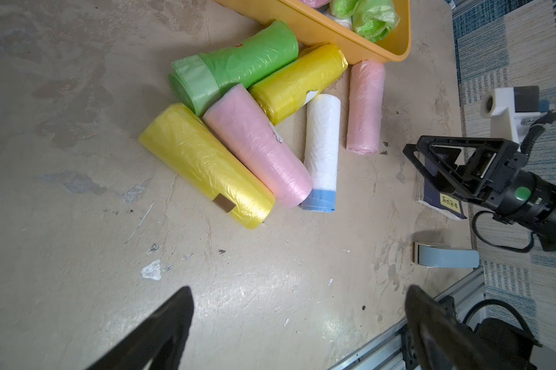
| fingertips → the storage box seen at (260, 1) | 25.8cm. |
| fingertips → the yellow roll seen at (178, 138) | 15.6cm. |
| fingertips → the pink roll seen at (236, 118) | 16.1cm. |
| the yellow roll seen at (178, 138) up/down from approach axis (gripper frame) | Up by 2.8cm. |
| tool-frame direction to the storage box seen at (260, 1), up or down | Up. |
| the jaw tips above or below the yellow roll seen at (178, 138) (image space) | Below. |
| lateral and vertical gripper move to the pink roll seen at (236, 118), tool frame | Left by 6.1cm, up by 3.7cm. |
